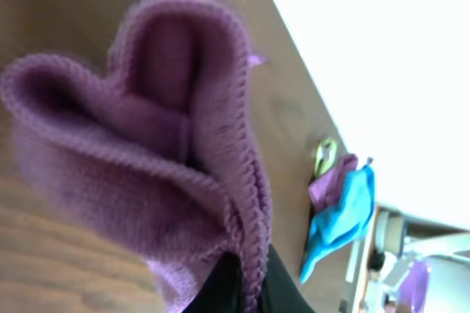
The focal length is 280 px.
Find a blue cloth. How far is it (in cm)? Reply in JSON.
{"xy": [340, 223], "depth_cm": 48.5}
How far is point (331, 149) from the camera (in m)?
0.522
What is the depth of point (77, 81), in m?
0.123
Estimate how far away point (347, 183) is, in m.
0.502
